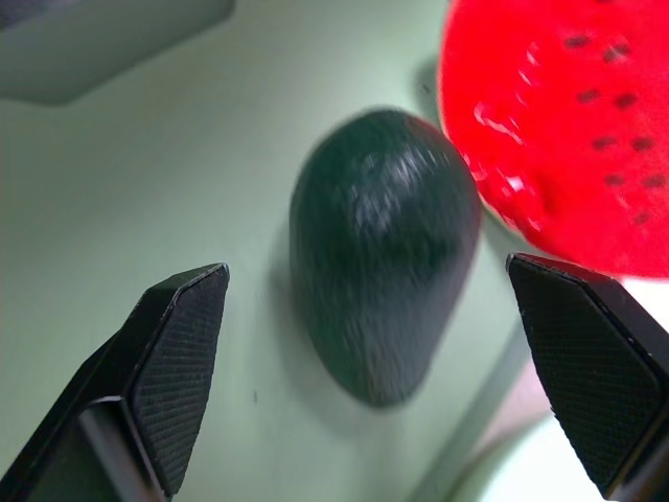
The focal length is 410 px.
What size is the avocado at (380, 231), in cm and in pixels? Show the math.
Real size ≈ 7.1 cm
Endpoints: (324, 365), (427, 122)
Apparent size = √((427 - 324)² + (365 - 122)²) = 264 px
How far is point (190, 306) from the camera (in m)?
0.08
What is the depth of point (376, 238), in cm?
9.5
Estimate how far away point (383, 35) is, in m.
0.17
